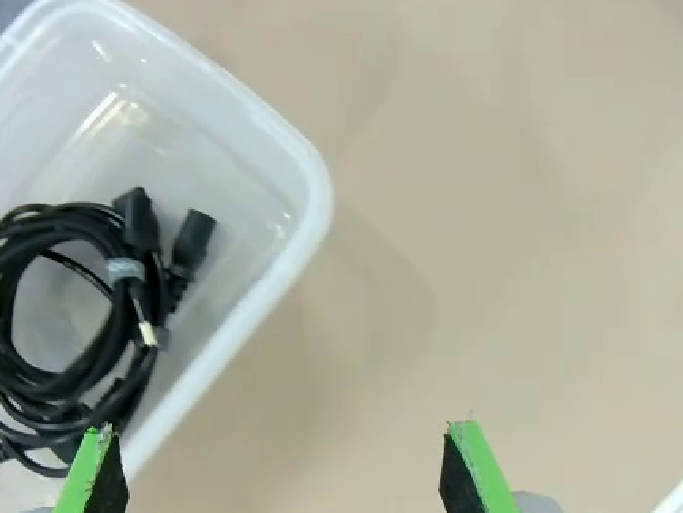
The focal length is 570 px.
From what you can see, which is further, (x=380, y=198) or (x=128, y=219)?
(x=380, y=198)

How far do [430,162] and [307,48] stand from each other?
0.379ft

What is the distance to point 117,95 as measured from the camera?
1.182 feet

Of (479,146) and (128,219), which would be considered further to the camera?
(479,146)

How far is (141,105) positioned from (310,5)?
0.138 meters

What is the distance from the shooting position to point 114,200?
13.28 inches

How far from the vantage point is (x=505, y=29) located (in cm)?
38.1

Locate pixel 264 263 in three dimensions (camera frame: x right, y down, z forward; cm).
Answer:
(-4.8, 0.4, 36.0)

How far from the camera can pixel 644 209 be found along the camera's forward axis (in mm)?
372

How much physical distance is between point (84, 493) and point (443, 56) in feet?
1.169

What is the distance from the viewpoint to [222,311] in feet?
1.178

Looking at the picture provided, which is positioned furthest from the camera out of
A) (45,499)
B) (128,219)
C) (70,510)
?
(45,499)

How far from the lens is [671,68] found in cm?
37.9

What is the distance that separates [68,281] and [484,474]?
1.072ft

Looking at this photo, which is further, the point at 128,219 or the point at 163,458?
the point at 163,458

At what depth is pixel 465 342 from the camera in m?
0.367

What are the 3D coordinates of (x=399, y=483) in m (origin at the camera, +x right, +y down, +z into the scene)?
(0.041, 0.150, 0.361)

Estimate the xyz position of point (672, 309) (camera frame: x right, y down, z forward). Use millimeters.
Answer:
(241, 34, 368)

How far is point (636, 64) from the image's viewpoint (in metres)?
0.379

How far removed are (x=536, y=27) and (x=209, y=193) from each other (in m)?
0.262

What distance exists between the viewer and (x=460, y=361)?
36.6cm

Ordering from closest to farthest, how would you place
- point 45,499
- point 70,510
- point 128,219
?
point 70,510 → point 128,219 → point 45,499

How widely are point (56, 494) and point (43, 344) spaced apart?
113 mm
